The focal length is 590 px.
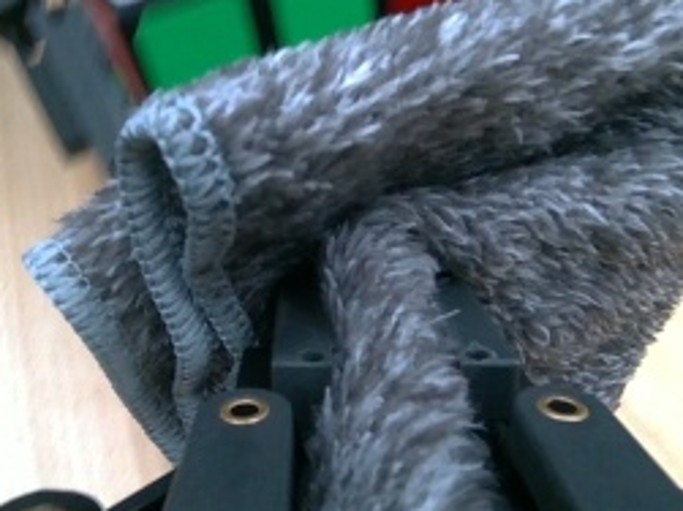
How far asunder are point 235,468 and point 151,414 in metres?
0.046

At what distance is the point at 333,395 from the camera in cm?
7.5

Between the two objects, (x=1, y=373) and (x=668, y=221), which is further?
(x=1, y=373)

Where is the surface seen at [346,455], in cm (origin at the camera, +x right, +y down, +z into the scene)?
(0.1, 2.3, 6.9)

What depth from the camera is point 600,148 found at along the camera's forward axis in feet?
0.312

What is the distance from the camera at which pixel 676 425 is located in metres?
0.203

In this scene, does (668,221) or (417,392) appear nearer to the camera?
(417,392)

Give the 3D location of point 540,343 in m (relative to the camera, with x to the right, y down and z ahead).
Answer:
(0.034, 0.015, 0.104)

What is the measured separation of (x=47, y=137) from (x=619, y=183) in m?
0.233

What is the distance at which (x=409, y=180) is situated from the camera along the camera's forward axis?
0.294 feet

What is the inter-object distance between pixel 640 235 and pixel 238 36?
9.1cm

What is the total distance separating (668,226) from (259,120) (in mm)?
67

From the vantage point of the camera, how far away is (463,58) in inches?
3.17

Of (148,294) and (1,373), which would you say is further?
(1,373)

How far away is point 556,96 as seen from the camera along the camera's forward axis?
0.086 meters

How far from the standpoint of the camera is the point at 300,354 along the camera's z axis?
0.078 m

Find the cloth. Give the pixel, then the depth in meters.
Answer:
[504,191], 0.093 meters

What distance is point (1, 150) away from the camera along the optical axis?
0.788ft
